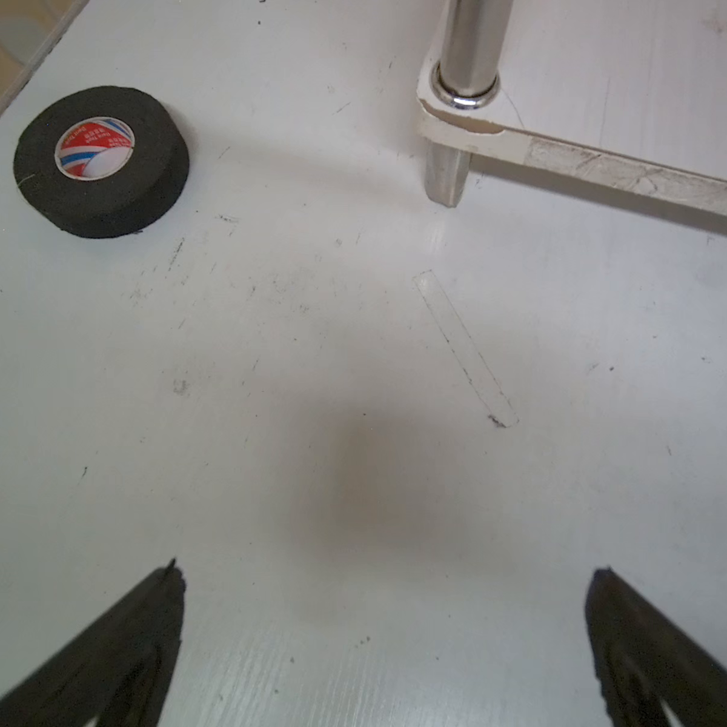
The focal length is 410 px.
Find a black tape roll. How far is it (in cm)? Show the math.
Position in the image: (101, 190)
Edges: (33, 206), (172, 120)
Size in pixels = √((172 - 33)² + (206 - 120)²) = 163 px
True size ≈ 8.5 cm
Depth = focal length · true size / size in pixels = 410 · 8.5 / 163 = 21.4 cm
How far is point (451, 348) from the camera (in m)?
0.211
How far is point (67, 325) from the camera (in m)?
0.213
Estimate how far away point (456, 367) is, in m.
0.208
